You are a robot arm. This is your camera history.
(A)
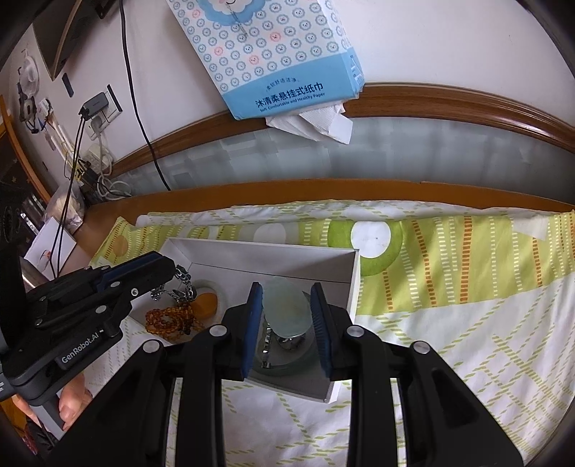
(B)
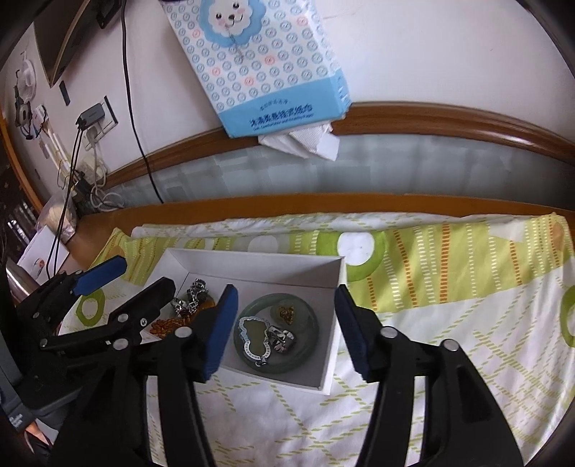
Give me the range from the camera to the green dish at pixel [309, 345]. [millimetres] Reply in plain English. Around 149 mm.
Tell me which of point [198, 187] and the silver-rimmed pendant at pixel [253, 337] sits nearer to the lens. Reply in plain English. The silver-rimmed pendant at pixel [253, 337], it seems.
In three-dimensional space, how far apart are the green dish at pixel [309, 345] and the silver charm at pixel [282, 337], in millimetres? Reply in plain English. Straight line: 21 mm.
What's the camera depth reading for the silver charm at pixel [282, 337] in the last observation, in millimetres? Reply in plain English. Roughly 149 mm from the viewpoint.
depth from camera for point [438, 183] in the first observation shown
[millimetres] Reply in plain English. Roughly 216 mm from the viewpoint.
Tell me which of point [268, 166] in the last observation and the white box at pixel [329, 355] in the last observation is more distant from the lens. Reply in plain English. I'd go with point [268, 166] in the last observation.
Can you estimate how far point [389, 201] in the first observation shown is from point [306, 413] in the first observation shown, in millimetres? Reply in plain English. Estimated: 192 mm.
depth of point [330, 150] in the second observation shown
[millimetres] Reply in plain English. Roughly 262 mm.
